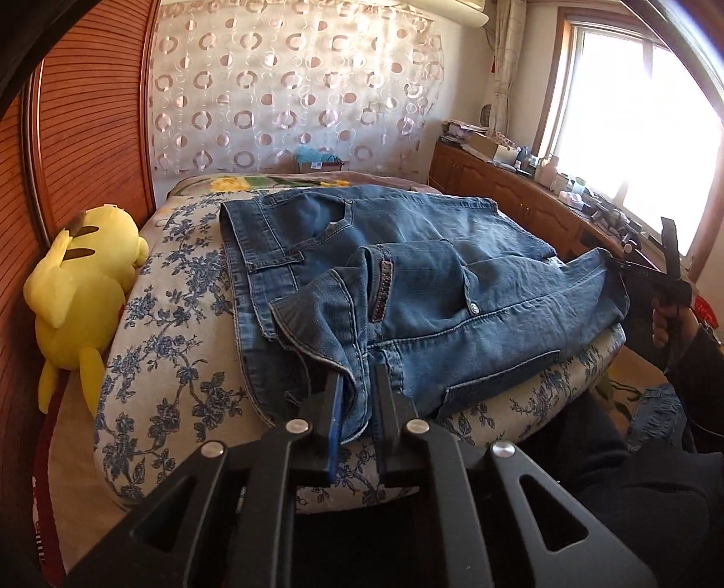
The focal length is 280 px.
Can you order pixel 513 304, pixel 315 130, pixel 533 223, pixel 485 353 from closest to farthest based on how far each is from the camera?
1. pixel 485 353
2. pixel 513 304
3. pixel 533 223
4. pixel 315 130

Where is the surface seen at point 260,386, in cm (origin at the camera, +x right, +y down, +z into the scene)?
(-6.7, 5.7, 17.4)

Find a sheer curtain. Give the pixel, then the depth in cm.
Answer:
[294, 91], 152.7 cm

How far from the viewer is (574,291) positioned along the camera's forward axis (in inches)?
10.00

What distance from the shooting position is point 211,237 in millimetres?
318

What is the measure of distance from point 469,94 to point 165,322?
2701 mm

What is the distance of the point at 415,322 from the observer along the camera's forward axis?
0.187m

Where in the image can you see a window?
[634,136]

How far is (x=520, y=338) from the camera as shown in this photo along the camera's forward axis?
0.195 m

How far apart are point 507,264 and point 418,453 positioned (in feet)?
0.849

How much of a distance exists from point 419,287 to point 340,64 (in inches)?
83.58

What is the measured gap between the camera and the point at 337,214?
361 mm

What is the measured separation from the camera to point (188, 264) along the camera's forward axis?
0.888ft

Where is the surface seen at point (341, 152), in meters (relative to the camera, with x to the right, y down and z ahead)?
(-0.143, -1.158, 1.952)

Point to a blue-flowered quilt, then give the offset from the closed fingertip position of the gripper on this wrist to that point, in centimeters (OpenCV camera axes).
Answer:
[172,362], offset (-14.6, 1.3, 4.8)

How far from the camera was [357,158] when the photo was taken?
2012mm

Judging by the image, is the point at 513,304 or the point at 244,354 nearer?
the point at 244,354

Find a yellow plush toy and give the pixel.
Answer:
(82, 290)

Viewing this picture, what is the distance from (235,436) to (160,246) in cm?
27.2

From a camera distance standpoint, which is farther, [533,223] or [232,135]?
[232,135]

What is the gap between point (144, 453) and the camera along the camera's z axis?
0.120 m
